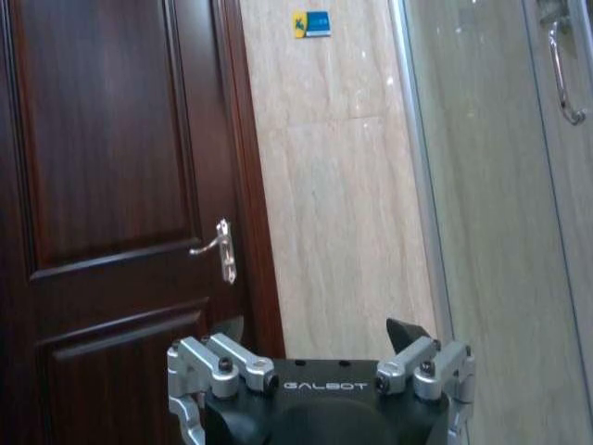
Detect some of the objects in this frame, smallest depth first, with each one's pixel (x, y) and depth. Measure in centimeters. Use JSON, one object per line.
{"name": "glass shower door", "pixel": [472, 69], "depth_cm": 79.0}
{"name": "dark brown wooden door", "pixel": [121, 238], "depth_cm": 86.2}
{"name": "blue and yellow sign", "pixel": [311, 23], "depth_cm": 94.4}

